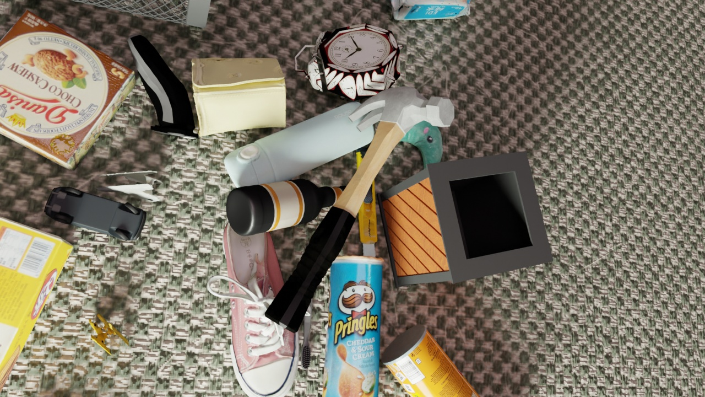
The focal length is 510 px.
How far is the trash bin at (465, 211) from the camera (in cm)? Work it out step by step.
Opposite edges: (385, 237), (539, 204)
Real span across the view ≈ 21.2 cm
Span in pixels = √((539 − 385)² + (237 − 204)²) = 157 px
Distance = focal length × real span ÷ span in pixels = 510 × 21.2 ÷ 157 = 68.9 cm
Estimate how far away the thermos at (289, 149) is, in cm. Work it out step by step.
Opposite edges: (233, 183), (371, 126)
Real span across the view ≈ 20.4 cm
Span in pixels = √((371 − 233)² + (183 − 126)²) = 149 px
Distance = focal length × real span ÷ span in pixels = 510 × 20.4 ÷ 149 = 69.8 cm
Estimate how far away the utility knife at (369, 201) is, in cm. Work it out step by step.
Opposite edges: (364, 148), (369, 256)
Real span across the view ≈ 15.8 cm
Span in pixels = √((369 − 364)² + (256 − 148)²) = 108 px
Distance = focal length × real span ÷ span in pixels = 510 × 15.8 ÷ 108 = 74.6 cm
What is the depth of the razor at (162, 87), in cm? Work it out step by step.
Opposite edges: (144, 36), (170, 134)
Real span across the view ≈ 13.3 cm
Span in pixels = √((170 − 144)² + (134 − 36)²) = 101 px
Distance = focal length × real span ÷ span in pixels = 510 × 13.3 ÷ 101 = 67.2 cm
